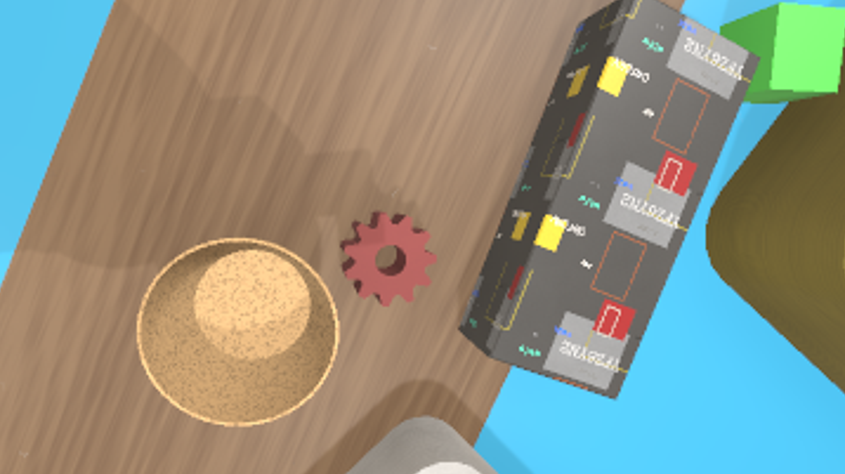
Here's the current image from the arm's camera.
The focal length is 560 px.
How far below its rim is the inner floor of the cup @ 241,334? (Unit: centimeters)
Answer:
roughly 4.8 centimeters
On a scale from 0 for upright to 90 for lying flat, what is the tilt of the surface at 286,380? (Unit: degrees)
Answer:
roughly 9 degrees
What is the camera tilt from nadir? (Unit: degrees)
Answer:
roughly 13 degrees
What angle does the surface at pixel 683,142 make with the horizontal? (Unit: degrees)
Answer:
roughly 0 degrees
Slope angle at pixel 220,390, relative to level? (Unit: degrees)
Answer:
roughly 81 degrees
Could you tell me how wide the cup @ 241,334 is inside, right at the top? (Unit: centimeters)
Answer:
roughly 6.2 centimeters
